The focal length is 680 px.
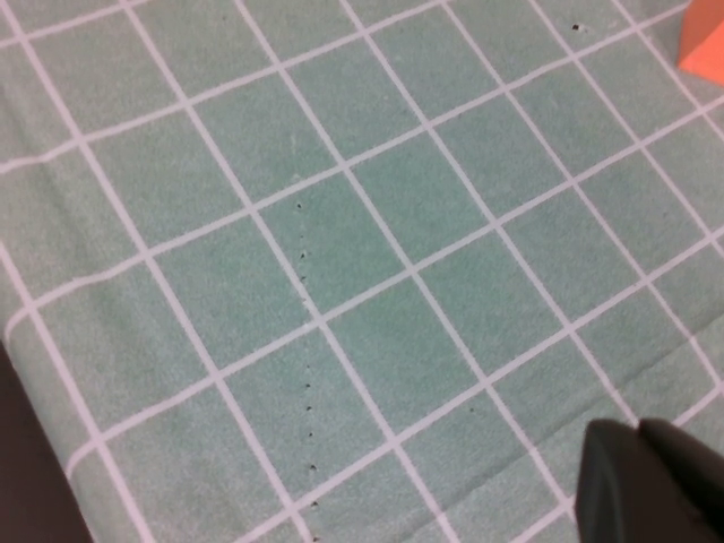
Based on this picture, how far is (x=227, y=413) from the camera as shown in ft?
0.74

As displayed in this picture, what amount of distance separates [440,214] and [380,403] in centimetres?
7.8

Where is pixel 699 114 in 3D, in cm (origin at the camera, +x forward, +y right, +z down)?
(30.6, 15.3, -7.4)

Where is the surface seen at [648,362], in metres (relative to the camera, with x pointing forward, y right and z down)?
(0.258, 0.110, 0.031)

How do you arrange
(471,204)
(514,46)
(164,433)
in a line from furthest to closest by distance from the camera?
(514,46) → (471,204) → (164,433)

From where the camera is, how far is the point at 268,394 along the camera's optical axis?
0.23m

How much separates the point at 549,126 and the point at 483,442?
5.36 inches

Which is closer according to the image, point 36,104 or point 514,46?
point 36,104

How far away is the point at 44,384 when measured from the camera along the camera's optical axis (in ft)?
0.71

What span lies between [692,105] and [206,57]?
212 millimetres

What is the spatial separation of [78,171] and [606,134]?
0.21 meters

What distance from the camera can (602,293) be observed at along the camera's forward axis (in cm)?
26.5

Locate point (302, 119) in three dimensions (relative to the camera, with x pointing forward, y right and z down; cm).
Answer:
(26.6, -2.0, -6.3)

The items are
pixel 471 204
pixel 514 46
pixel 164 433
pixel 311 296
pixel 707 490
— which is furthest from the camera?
pixel 514 46

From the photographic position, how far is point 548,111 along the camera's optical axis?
11.42 inches

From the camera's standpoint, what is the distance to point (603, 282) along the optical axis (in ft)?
0.87

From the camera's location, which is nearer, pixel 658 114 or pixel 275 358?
pixel 275 358

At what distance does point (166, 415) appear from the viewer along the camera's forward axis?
0.22m

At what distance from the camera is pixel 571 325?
0.26 meters

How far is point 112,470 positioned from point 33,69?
5.79 inches

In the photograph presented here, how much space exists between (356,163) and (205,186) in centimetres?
5.8

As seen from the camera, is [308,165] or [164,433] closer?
[164,433]

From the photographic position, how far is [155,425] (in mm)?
219
